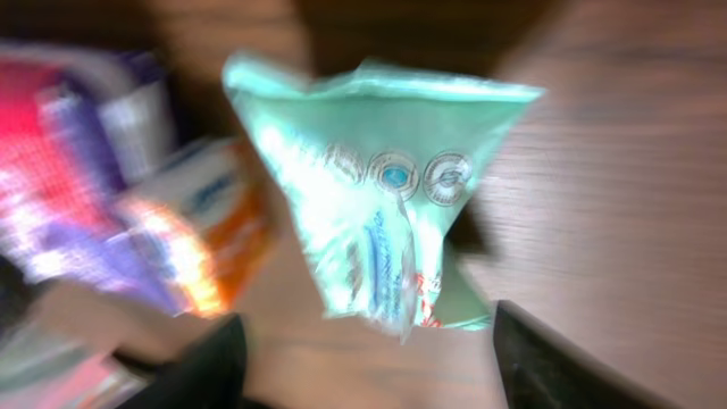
Prompt: In the left-right direction, how far is the mint-green packet located at 398,128 from the fingers (cm)? Tell me briefly.
Response: For the mint-green packet located at 398,128: 1.0 centimeters right.

Prompt: How far forward of the tool tip is the mint-green packet located at 398,128, along the tool axis (cm)? Tell me briefly.
Response: Around 2.4 centimeters forward.

